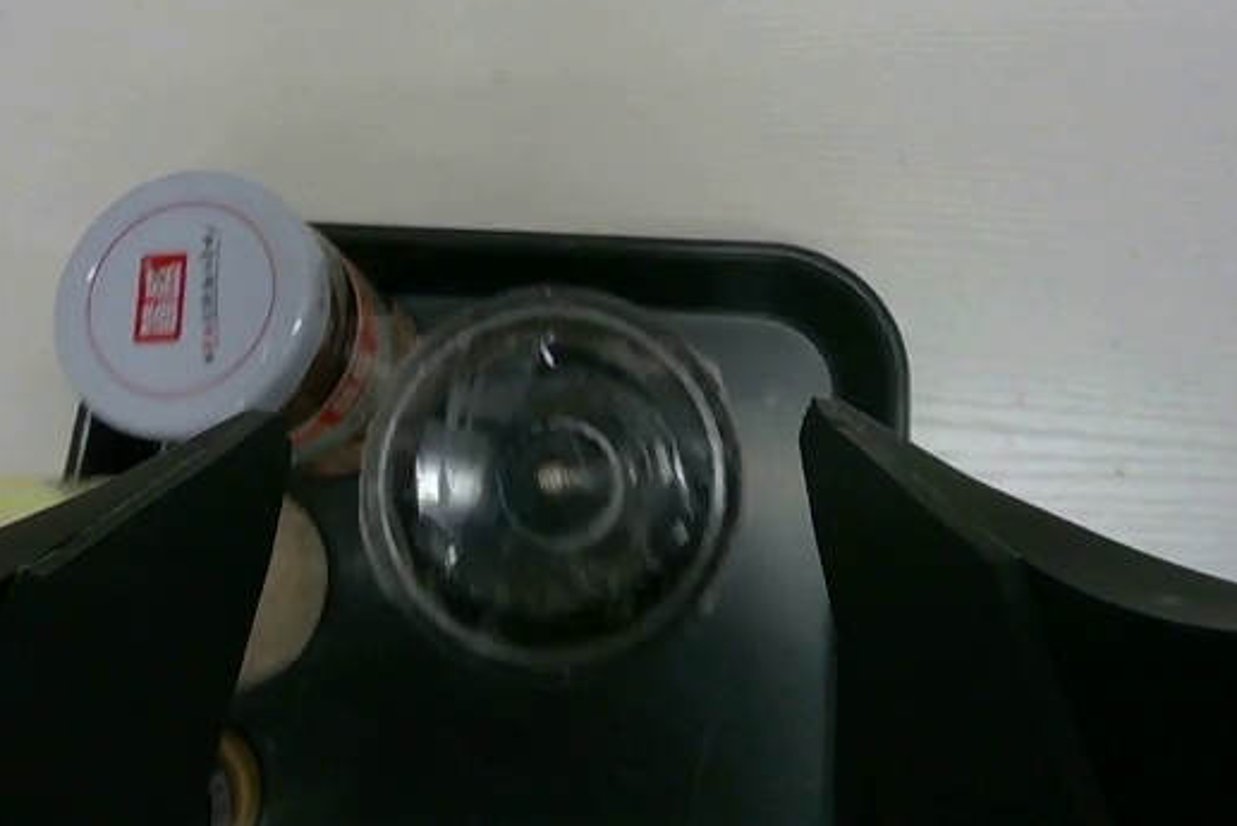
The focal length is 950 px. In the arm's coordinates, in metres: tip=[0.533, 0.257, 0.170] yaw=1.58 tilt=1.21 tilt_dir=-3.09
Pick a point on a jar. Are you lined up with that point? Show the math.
Jar: at (204, 307)
Spot straight below the gripper: (544, 429)
Gap right in the picture: about -0.081 m
Gap up in the picture: about 0.037 m
Picture right, in the arm's axes = (cos(yaw), sin(yaw)) = (cos(1.58), sin(1.58)) = (-0.009, 1.000)
Picture up, in the arm's axes = (-sin(yaw), cos(yaw)) = (-1.000, -0.009)
Move = gap right * picture right + gap up * picture up = -0.081 * (-0.009, 1.000) + 0.037 * (-1.000, -0.009) = (-0.036, -0.081) m
Goal = tip + move = (0.533, 0.257) + (-0.036, -0.081) = (0.497, 0.176) m
Length of the move = sqrt((-0.036)^2 + (-0.081)^2) = 0.089 m
Lined up (within 0.02 m)? 0.089 >= 0.02, so no
